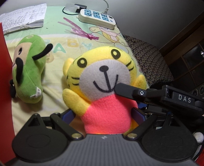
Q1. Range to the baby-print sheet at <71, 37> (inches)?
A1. 10

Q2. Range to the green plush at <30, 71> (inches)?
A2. 4

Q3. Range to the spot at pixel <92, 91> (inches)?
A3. 5

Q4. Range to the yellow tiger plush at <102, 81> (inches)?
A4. 5

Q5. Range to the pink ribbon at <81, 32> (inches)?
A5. 11

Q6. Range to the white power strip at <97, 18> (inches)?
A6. 12

